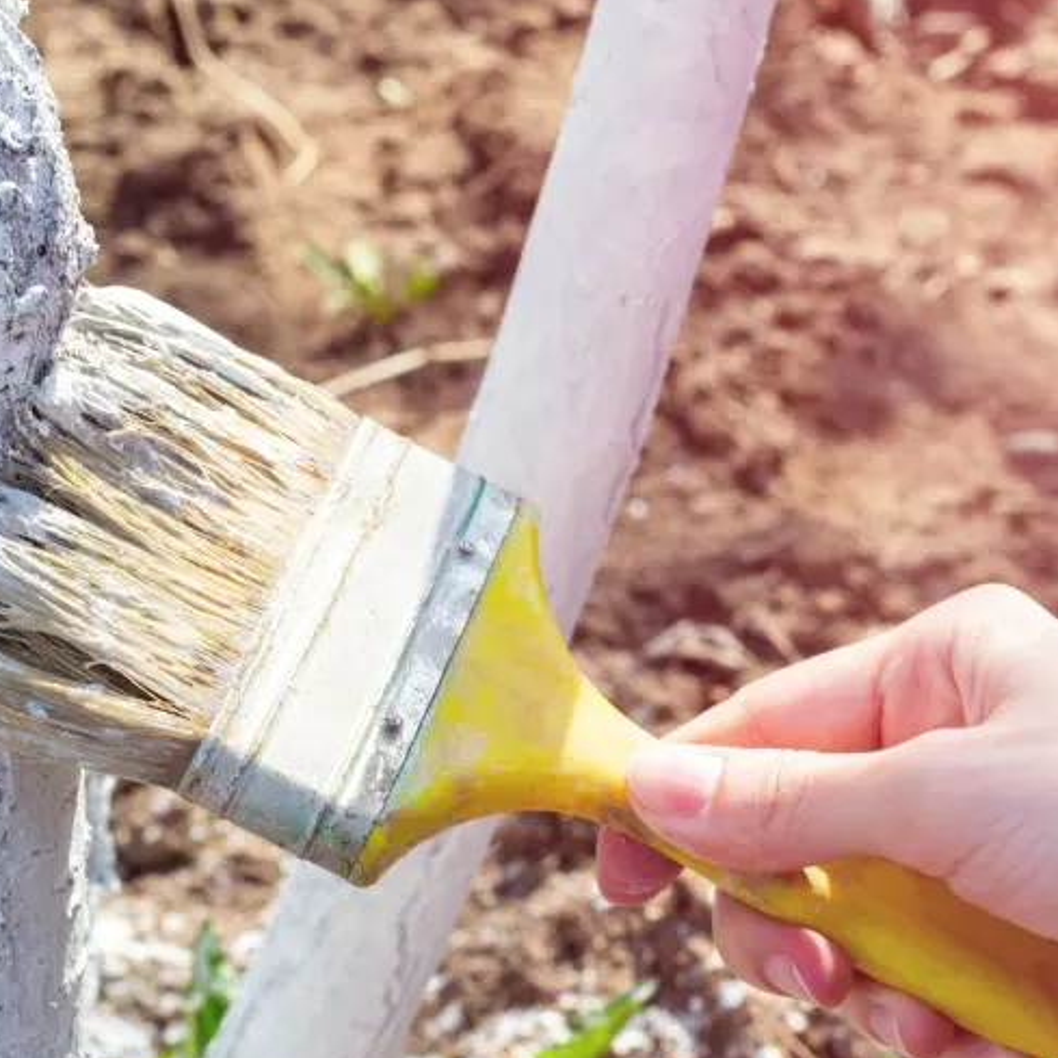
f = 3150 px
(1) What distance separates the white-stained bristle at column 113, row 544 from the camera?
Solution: ~20.4 inches.
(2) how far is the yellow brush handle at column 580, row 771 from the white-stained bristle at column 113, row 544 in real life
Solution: ~3.6 inches.
